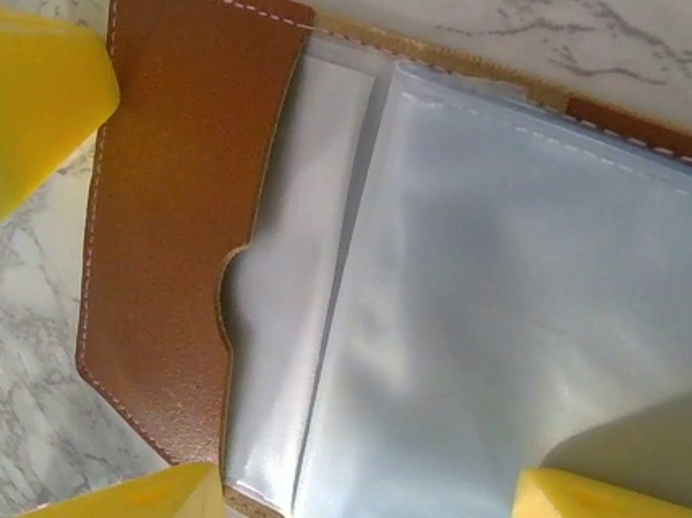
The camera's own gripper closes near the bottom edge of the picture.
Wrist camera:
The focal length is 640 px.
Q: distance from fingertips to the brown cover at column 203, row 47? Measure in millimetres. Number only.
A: 84
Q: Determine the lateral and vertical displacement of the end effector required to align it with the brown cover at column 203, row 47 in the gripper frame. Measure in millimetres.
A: left: 32, up: 57
